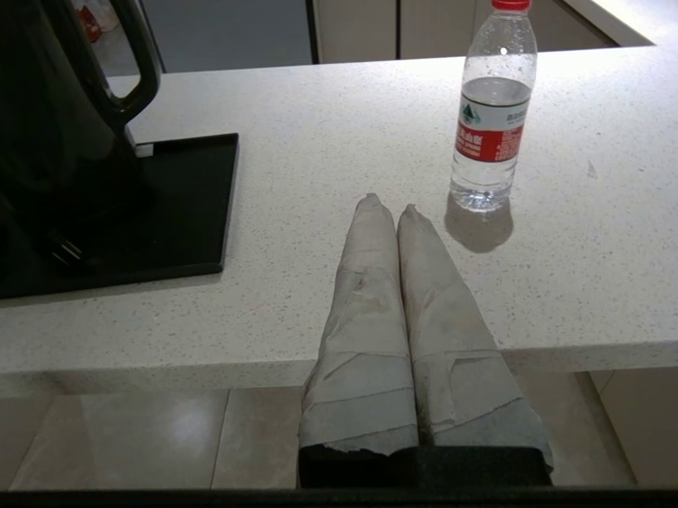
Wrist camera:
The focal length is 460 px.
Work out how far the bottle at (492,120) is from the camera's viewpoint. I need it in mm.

392

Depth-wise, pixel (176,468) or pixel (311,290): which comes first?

pixel (311,290)

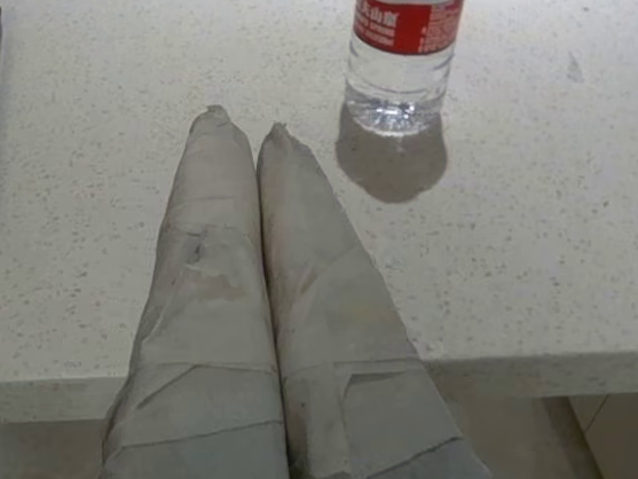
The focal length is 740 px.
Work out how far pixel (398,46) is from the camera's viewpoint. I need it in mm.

427

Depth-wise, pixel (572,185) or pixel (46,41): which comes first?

pixel (572,185)

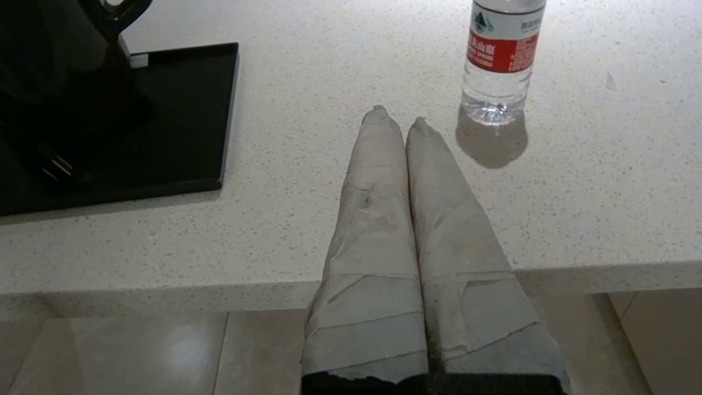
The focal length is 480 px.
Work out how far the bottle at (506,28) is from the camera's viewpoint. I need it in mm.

388

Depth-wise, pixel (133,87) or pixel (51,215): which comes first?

pixel (51,215)

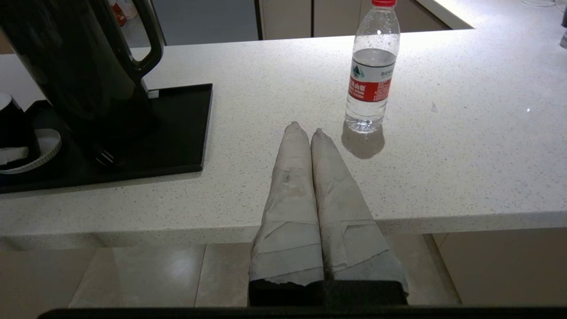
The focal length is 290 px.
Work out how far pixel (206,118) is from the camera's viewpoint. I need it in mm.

497

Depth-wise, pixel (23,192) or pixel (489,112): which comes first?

pixel (23,192)

